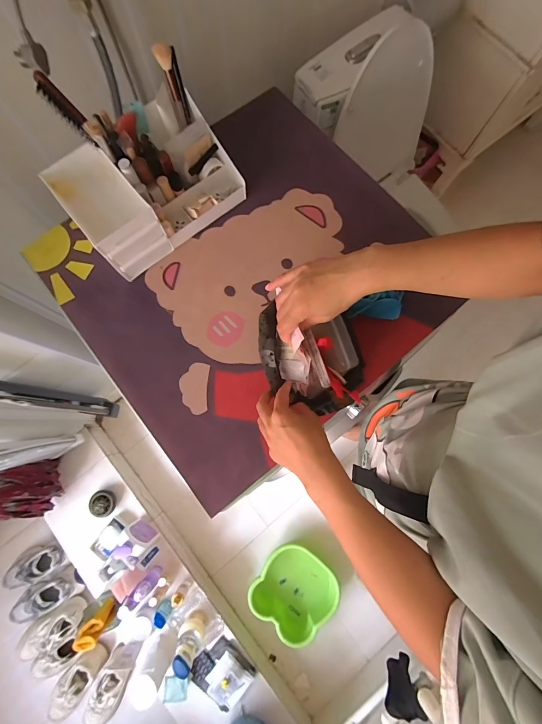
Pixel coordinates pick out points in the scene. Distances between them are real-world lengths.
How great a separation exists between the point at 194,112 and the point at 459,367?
3.845 feet

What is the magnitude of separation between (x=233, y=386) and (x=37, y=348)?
53.9 cm

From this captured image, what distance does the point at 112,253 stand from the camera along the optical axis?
18.23 inches

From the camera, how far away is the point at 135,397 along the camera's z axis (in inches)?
19.68

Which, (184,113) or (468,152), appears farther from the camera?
(468,152)

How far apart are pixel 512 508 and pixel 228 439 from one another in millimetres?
353

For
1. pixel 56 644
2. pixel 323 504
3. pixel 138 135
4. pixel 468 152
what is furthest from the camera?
pixel 468 152

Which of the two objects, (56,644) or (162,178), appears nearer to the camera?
(162,178)

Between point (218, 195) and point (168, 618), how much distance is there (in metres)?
1.167

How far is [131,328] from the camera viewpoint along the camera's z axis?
0.529 m

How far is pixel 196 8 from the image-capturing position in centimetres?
59.0

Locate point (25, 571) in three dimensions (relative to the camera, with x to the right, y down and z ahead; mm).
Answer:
(-807, 690, 1042)

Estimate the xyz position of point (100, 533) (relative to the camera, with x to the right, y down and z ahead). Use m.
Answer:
(-0.552, 0.556, 1.026)

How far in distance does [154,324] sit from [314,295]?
30.1 cm

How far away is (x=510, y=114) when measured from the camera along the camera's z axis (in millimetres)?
1067

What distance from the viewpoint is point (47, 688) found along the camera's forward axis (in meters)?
1.024

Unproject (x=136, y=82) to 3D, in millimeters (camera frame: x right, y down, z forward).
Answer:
(-261, -542, 615)

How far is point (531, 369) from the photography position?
274 millimetres

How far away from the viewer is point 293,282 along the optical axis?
1.260 feet

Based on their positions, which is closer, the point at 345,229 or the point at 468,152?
the point at 345,229

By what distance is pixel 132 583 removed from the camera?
3.133 feet

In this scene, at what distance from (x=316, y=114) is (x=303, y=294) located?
61.6 centimetres

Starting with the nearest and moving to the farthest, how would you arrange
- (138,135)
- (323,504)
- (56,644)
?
(323,504), (138,135), (56,644)
